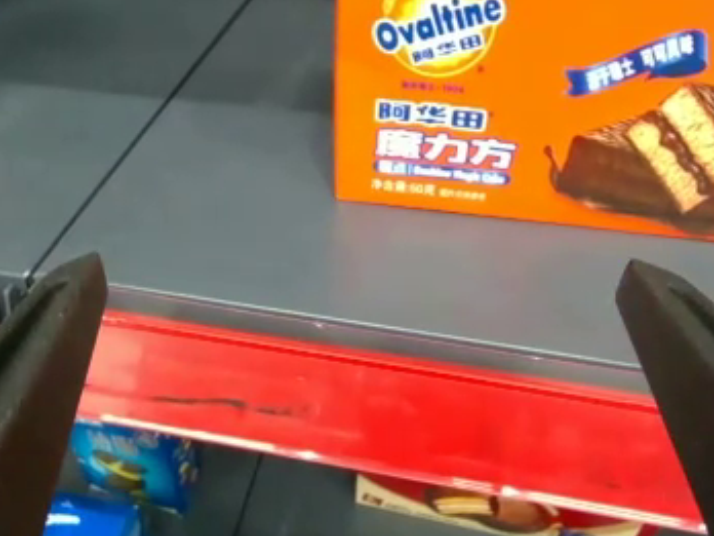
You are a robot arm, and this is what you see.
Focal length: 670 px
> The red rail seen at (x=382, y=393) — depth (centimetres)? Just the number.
21.7
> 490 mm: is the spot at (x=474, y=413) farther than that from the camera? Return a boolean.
False
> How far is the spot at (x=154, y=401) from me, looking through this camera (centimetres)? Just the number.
23.2
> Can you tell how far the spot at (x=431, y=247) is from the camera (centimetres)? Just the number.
25.5
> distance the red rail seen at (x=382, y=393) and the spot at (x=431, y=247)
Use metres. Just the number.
0.064
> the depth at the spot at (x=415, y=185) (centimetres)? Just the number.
26.5
